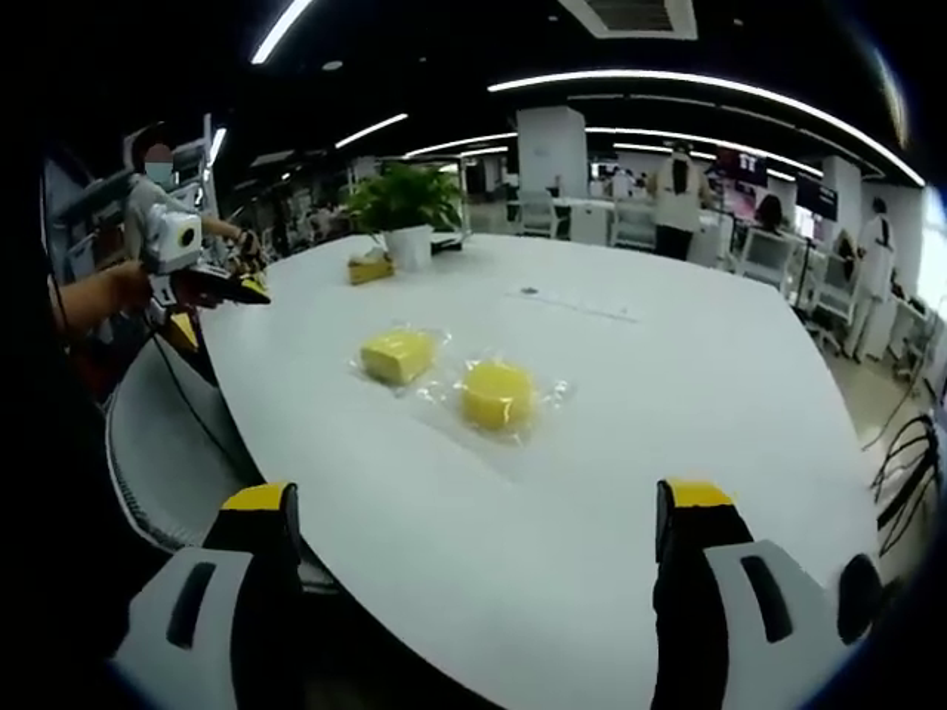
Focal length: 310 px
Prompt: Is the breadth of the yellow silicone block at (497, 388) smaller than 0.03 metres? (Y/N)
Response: N

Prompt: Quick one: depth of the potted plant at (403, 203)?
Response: approx. 78.7 centimetres

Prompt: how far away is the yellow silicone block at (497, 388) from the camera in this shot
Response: approx. 32.1 centimetres

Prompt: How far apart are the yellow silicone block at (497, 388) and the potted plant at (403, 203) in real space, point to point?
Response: approx. 68.4 centimetres

